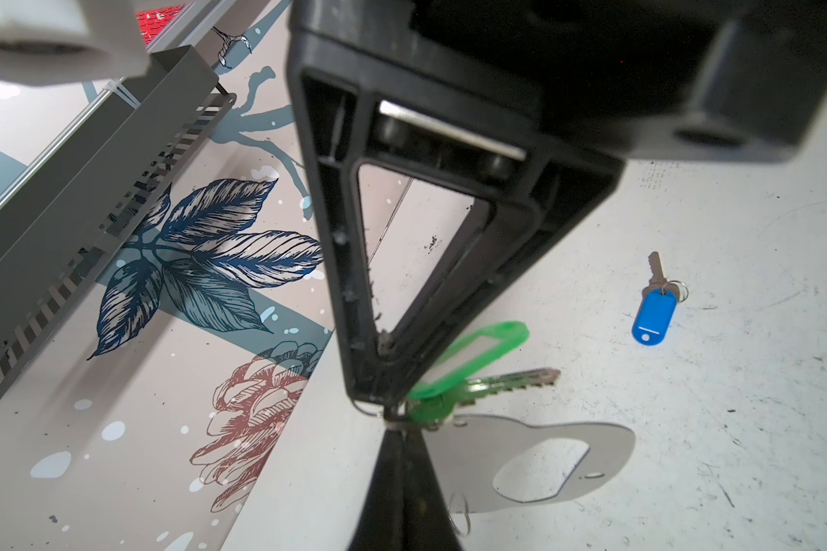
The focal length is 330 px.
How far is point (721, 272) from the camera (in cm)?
26.3
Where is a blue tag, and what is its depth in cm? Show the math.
Location: (654, 316)
Edge pixels: (643, 344), (663, 293)
Size in the image = sqrt((663 - 643)**2 + (344 - 293)**2) = 55 px
True size ~ 4.5 cm
Depth = focal length * true size / size in the image = 330 * 4.5 / 55 = 27.0 cm
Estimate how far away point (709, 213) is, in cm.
29.1
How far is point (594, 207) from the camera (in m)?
0.06
